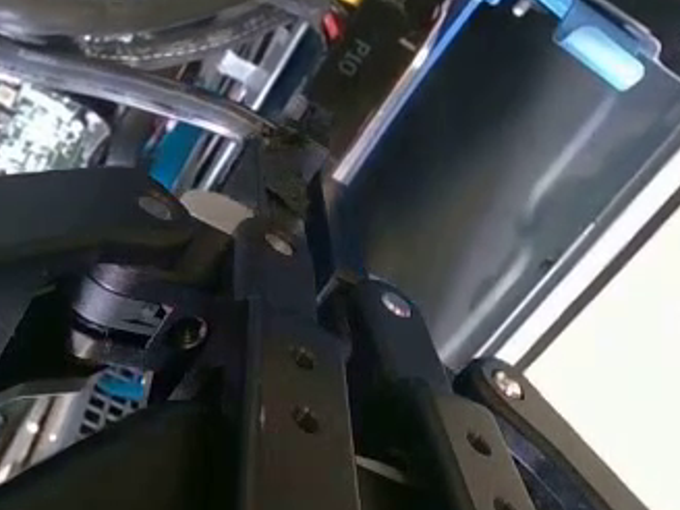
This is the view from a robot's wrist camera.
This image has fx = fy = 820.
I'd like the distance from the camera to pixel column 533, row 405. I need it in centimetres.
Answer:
11.5 cm
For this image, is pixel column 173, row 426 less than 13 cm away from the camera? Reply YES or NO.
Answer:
YES
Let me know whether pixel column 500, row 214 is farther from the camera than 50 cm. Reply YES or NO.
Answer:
NO
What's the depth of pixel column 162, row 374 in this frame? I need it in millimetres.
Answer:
106 mm
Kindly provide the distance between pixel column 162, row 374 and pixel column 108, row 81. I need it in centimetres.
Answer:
6.2 cm
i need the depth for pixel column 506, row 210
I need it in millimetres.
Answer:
209 mm
